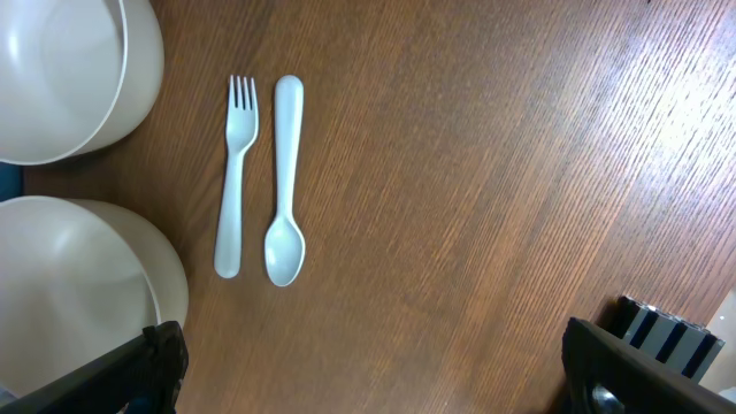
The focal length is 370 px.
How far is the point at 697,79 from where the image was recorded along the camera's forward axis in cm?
24.7

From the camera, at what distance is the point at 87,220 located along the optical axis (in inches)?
12.51

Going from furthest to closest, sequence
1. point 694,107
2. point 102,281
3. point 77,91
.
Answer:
1. point 102,281
2. point 77,91
3. point 694,107

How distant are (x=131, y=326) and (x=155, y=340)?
0.311 meters

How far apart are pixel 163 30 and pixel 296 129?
133mm

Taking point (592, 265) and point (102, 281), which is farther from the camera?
point (102, 281)

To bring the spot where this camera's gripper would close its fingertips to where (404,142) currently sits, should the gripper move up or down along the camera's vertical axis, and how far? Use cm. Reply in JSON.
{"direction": "up", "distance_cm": 8.2}

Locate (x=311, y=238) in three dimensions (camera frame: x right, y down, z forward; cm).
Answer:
(-4.3, 2.7, 30.0)

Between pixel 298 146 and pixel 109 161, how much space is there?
0.168 meters

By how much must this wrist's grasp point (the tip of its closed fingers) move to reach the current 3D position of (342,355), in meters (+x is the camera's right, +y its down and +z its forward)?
(-0.019, 0.092, 0.218)

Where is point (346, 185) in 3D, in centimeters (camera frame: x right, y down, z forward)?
(-1.4, -1.5, 29.0)

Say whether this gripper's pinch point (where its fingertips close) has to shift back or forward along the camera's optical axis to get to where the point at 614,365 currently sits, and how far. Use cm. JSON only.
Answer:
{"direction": "back", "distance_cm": 2.0}

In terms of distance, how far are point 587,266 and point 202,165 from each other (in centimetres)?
30.8

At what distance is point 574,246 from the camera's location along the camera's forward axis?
0.901 feet

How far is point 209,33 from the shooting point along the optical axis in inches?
11.23

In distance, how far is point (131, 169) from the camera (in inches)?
12.28

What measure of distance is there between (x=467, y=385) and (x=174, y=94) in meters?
0.334

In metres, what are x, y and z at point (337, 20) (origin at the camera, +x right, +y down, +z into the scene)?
(-0.020, -0.136, 0.272)

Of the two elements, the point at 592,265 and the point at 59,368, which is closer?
the point at 592,265

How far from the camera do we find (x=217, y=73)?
0.289 m

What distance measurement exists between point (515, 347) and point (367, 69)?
0.243 m

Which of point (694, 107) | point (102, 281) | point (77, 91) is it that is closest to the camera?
point (694, 107)

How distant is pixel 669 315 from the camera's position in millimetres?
262

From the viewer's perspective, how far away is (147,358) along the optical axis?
7.9cm

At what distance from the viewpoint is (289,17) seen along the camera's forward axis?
276 millimetres

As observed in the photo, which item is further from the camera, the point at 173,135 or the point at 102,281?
the point at 102,281

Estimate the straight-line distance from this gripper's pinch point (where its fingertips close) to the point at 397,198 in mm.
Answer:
197
